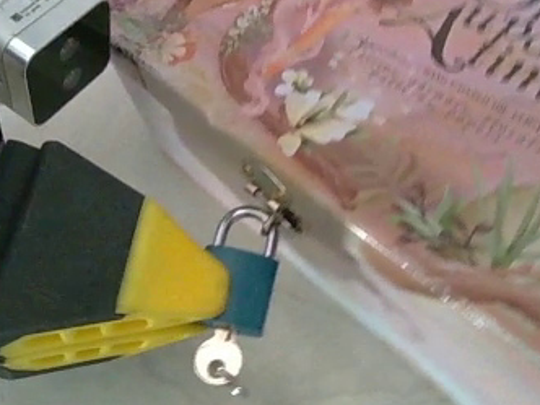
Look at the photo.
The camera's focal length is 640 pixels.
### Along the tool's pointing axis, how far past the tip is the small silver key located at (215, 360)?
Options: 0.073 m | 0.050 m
0.073 m

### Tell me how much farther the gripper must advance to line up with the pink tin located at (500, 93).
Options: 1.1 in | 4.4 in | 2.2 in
4.4 in

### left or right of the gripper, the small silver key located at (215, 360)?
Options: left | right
left

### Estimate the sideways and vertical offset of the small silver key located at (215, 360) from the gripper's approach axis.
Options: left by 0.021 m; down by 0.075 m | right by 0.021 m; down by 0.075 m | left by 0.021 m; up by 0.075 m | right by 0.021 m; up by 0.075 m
left by 0.021 m; down by 0.075 m

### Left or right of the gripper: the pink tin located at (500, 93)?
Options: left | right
right

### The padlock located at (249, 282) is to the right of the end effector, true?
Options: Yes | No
No

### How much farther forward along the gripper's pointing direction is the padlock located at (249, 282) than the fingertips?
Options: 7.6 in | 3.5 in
3.5 in

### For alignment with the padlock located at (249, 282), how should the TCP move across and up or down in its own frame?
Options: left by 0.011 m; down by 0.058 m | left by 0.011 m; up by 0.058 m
left by 0.011 m; down by 0.058 m

